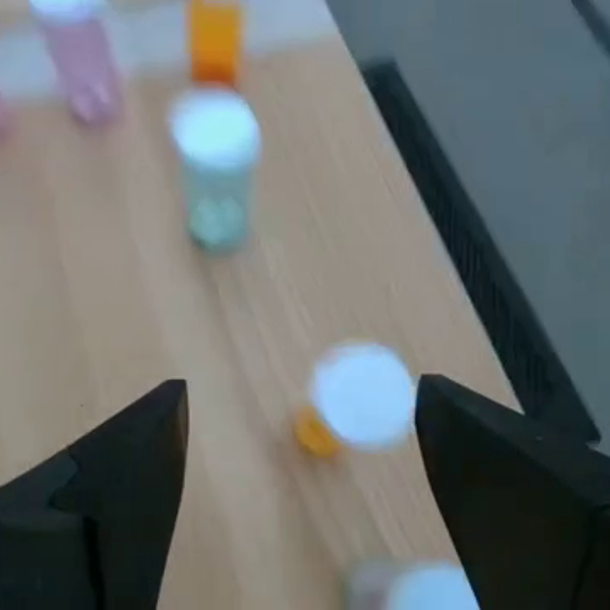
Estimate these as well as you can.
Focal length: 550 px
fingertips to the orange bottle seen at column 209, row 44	17.6 cm
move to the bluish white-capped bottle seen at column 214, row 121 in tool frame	left 2.3 cm, up 5.0 cm, forward 8.1 cm
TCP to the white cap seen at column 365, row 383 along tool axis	3.0 cm
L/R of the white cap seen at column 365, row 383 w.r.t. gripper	right
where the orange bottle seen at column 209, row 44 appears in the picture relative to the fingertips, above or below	above
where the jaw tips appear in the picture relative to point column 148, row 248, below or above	below
